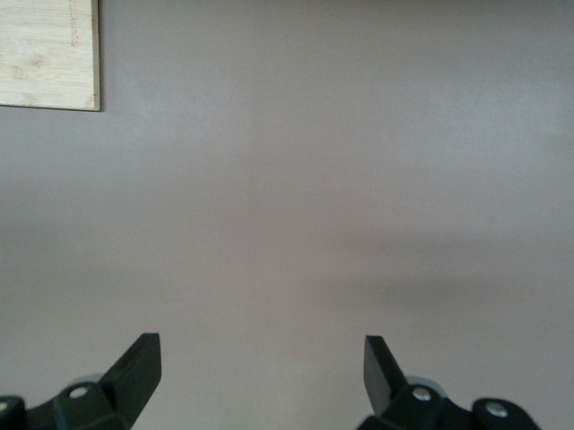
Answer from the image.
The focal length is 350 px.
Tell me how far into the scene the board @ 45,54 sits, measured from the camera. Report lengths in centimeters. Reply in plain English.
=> It's 50.8cm away.
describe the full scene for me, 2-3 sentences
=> A plain, greyish surface fills most of the view, with a pale wooden board partly visible in the top left corner. Two black gripper fingers with silver screws or bolts reach in from the bottom left and bottom right. Nothing is held between them.
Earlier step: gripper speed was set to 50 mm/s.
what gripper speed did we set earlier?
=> The gripper speed was set to 50 mm/s.
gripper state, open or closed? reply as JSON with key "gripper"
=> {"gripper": "open"}
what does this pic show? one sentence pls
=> A robot gripper's two black fingers over a mostly bare grey surface, with the corner of a light wooden board at the top left.
